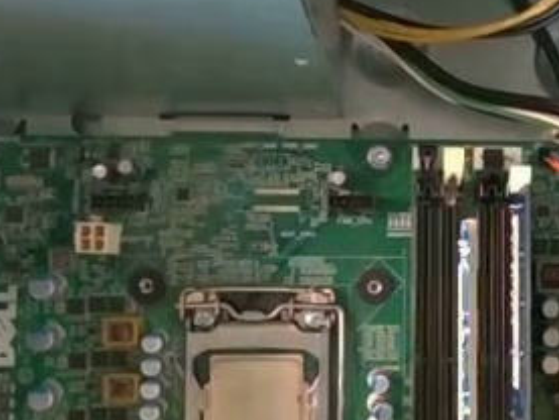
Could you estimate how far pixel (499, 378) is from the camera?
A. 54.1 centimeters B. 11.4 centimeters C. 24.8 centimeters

C

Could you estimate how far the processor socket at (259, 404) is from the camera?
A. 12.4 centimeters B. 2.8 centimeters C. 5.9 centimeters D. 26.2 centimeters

D

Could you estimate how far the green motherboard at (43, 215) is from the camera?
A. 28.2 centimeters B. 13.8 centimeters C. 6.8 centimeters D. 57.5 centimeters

A

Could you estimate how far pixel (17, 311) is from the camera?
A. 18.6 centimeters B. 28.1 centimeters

B

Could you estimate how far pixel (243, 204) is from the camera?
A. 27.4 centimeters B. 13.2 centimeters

A

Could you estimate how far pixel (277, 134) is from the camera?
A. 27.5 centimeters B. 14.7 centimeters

A

